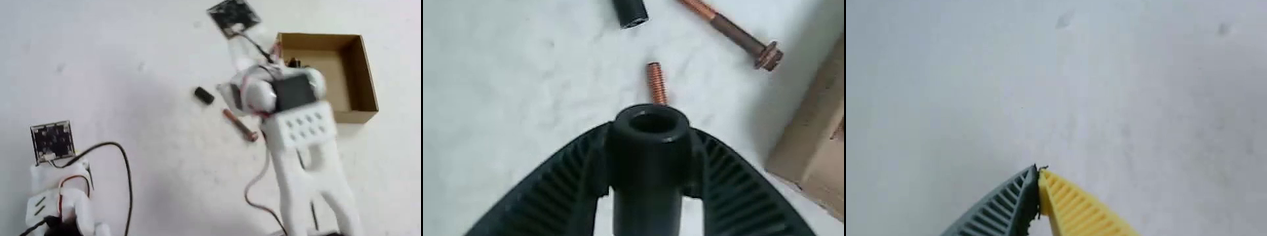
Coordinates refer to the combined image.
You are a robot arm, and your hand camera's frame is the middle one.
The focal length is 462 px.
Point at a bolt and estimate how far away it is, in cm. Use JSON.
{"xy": [726, 29], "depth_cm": 27.3}
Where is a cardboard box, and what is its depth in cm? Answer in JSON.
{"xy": [837, 90], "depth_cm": 24.9}
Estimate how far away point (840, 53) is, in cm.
27.4
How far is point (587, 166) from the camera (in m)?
0.114
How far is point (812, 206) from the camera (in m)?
0.281
